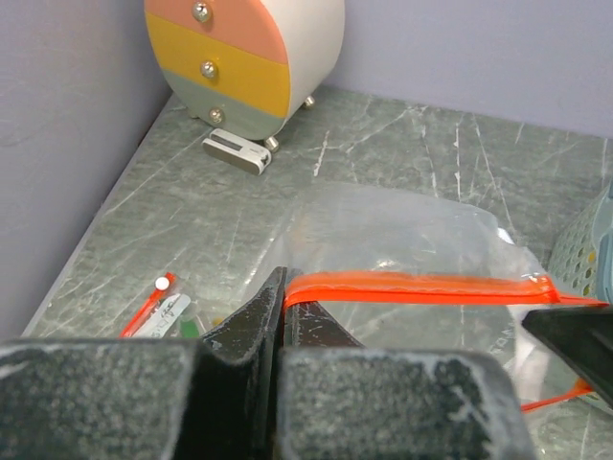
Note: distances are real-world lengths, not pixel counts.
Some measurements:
how far is it the spot at (80,200) to the spot at (79,394)
574 millimetres
how far is it the spot at (236,143) to the spot at (246,256)
186 millimetres
how far is it the spot at (299,218) to the spot at (581,171)
489 millimetres
What's the distance to the spot at (589,127) from the camera position?
668 millimetres
Which is closest to the camera between the spot at (581,171) and the spot at (79,394)?
The spot at (79,394)
Depth of the spot at (299,218) from the viewer?
537 millimetres
